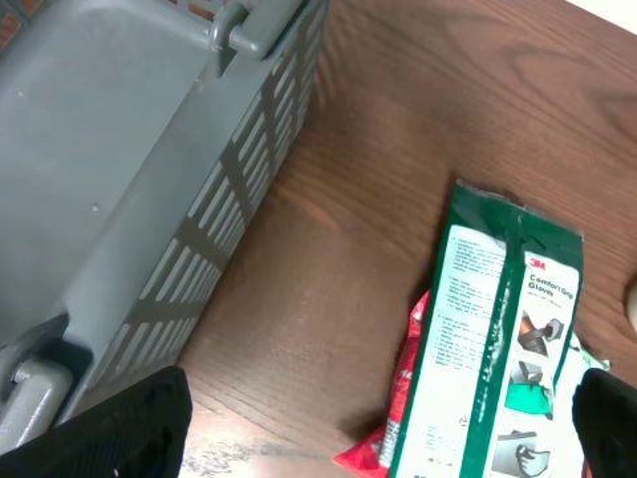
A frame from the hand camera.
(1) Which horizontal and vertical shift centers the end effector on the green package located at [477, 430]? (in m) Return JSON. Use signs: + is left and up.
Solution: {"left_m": -0.077, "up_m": -0.206}
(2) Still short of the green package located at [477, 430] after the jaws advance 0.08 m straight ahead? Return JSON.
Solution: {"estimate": true}
